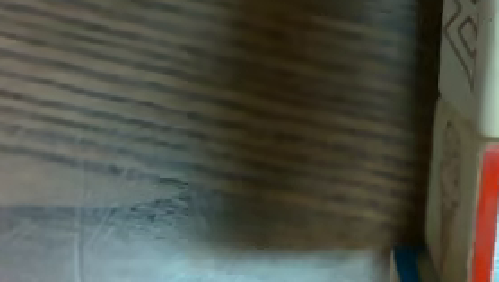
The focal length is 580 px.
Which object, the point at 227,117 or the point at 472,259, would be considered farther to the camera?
the point at 227,117

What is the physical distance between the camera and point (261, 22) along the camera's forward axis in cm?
10.1

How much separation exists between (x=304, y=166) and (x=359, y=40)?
0.025 metres

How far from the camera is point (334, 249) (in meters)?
0.112

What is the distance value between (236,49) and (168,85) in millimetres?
14

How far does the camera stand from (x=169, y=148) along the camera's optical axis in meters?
0.110

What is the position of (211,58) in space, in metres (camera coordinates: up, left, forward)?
(0.015, 0.006, 0.104)

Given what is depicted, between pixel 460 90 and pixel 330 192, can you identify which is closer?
pixel 460 90

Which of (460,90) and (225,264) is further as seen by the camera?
(225,264)

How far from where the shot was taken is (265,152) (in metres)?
0.108

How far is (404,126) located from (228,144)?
0.105 ft

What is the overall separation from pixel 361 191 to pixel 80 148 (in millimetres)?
51

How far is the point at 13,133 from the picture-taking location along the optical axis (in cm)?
11.2

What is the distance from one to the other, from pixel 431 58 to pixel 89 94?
61mm

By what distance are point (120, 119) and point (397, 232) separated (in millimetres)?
55

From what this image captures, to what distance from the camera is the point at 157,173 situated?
11.1 centimetres

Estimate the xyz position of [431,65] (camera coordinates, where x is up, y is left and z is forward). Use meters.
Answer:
(0.013, -0.032, 0.100)

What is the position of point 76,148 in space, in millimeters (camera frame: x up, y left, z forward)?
(-1, 30, 112)

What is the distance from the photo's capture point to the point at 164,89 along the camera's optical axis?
0.106 meters

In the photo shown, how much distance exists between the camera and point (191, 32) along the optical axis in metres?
0.103

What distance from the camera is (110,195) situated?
0.113m
